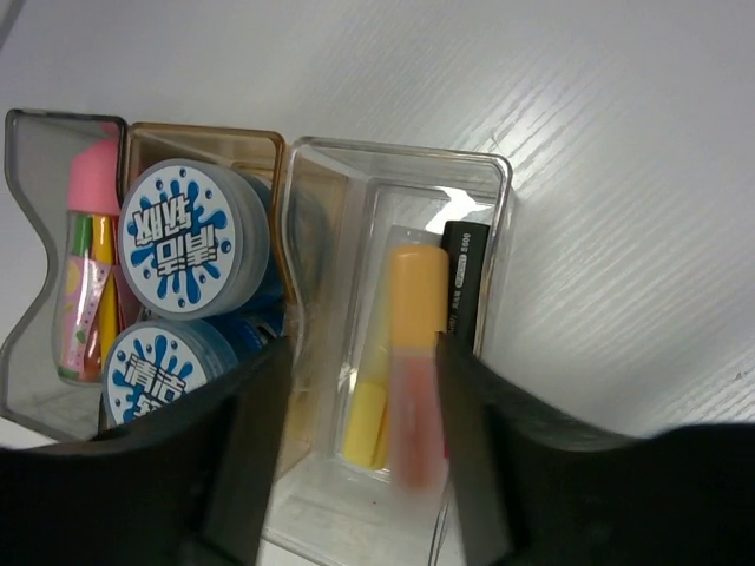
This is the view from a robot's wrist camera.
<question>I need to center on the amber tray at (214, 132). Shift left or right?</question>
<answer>Left.</answer>
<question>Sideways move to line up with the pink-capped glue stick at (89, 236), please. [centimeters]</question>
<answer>Left by 14.7 cm.</answer>
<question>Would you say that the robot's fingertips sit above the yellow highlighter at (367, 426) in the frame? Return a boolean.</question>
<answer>True.</answer>
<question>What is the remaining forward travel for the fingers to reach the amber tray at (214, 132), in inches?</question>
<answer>3.2 in.</answer>
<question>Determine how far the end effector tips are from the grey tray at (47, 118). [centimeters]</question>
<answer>19.7 cm.</answer>
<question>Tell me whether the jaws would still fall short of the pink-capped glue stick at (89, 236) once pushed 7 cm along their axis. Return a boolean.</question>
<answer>True</answer>
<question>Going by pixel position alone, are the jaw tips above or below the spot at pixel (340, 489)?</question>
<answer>Above.</answer>
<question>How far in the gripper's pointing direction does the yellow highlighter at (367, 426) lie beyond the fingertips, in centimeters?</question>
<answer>0.6 cm.</answer>
